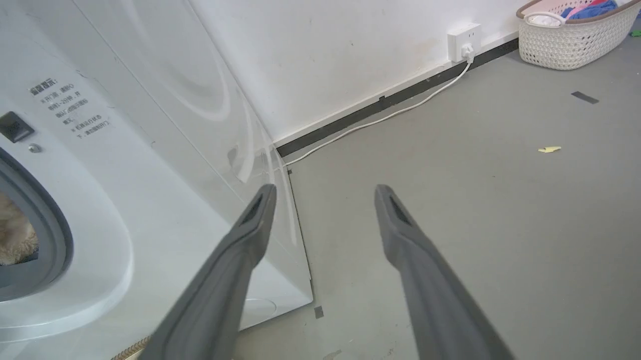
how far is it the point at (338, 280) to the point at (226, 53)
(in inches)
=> About 25.3 in
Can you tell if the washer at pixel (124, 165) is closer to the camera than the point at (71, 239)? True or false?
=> True
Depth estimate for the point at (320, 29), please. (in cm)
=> About 67.0 cm
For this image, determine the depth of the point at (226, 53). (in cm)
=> About 66.2 cm
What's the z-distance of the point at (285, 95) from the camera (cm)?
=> About 76.4 cm
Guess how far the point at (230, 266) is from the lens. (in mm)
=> About 70 mm
